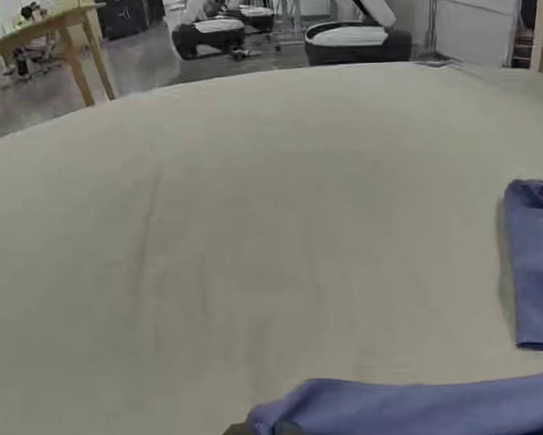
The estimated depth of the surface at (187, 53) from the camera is 128 inches.
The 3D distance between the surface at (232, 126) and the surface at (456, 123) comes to 14 inches.
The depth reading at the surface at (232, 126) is 21 inches.
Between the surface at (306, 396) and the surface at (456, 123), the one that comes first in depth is the surface at (306, 396).
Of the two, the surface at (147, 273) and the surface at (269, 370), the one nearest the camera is the surface at (269, 370).
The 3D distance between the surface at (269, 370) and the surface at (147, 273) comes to 6 inches.
